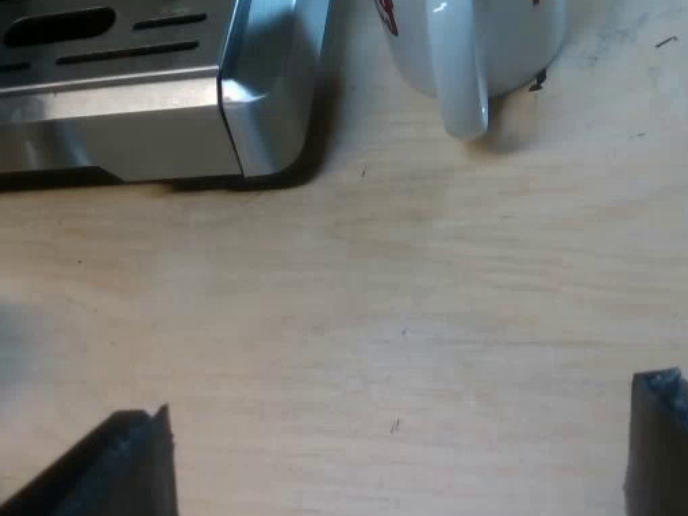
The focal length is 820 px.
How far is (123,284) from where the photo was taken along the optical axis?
1.194 feet

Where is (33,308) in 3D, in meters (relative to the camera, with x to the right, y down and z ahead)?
(-0.136, 0.022, 0.370)

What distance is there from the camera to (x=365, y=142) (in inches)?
14.54

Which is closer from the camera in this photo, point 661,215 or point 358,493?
point 358,493

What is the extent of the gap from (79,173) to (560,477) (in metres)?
0.27

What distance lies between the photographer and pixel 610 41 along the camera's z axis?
0.36m

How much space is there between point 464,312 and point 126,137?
15.9cm

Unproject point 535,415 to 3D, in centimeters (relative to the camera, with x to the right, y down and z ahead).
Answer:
(6.6, 5.4, 28.3)

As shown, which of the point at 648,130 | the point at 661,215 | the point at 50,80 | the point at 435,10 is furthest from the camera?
the point at 50,80

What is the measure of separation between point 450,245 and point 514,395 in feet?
0.23

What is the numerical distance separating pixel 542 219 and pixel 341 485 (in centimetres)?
12.8

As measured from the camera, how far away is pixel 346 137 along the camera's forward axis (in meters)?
0.37

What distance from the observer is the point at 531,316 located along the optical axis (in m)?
0.30

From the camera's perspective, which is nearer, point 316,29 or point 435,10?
point 435,10

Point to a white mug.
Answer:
(476, 0)

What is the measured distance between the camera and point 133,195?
390mm

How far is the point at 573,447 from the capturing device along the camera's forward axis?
0.896ft

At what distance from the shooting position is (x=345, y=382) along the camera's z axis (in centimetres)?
30.9
